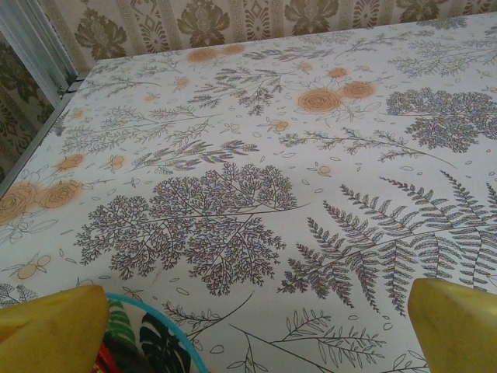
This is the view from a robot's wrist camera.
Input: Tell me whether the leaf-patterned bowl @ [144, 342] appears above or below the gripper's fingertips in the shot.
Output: below
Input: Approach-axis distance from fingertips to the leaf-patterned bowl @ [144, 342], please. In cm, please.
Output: 1.1 cm
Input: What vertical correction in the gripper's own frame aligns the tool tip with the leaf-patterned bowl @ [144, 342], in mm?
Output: 36 mm down
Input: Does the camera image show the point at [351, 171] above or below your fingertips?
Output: above
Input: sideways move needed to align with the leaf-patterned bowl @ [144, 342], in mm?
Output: 45 mm left
